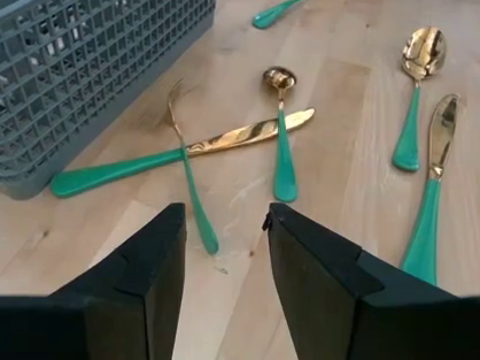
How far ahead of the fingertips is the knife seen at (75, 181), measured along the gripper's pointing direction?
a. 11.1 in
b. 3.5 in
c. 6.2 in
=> c. 6.2 in
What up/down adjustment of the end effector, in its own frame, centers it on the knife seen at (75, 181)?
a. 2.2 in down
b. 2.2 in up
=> a. 2.2 in down
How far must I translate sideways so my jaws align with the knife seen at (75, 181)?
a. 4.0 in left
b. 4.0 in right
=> a. 4.0 in left
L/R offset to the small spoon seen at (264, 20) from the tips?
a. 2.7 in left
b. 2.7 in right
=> b. 2.7 in right
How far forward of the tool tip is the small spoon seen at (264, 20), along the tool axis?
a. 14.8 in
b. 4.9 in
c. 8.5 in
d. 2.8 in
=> a. 14.8 in
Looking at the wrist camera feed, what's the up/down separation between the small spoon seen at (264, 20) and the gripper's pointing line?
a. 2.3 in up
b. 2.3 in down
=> a. 2.3 in up
